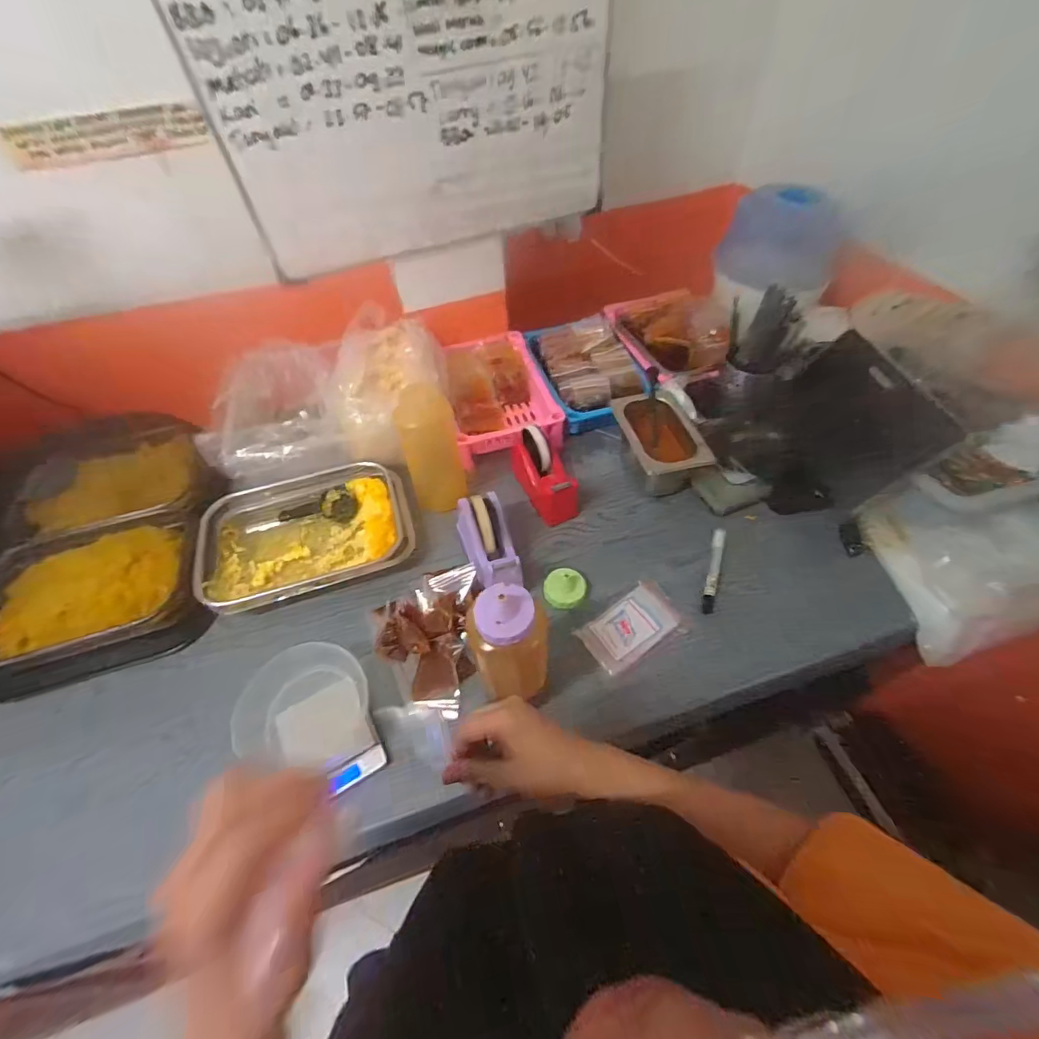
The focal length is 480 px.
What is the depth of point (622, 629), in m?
0.647
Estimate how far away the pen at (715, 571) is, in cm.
70.9
